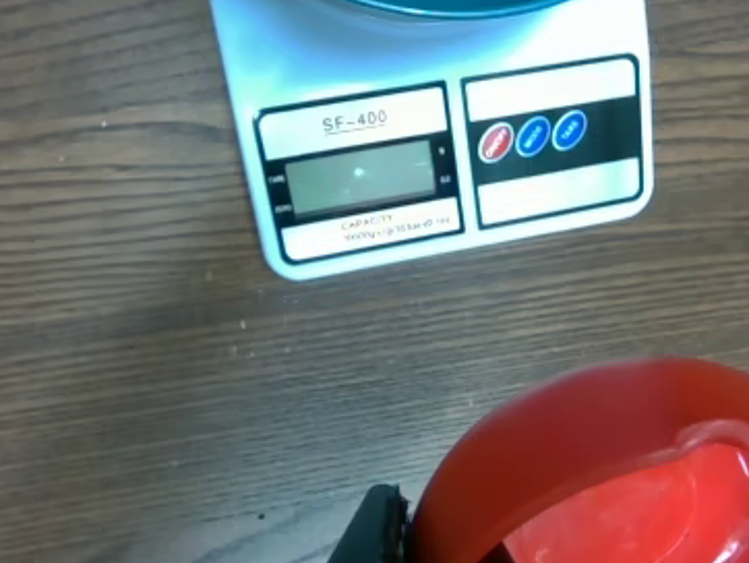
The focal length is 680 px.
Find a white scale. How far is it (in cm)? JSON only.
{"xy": [447, 135], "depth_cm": 24.1}
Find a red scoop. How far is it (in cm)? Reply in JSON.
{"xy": [710, 532], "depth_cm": 9.8}
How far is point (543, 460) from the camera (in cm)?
6.9
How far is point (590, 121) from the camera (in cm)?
25.1
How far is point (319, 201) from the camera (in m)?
0.239
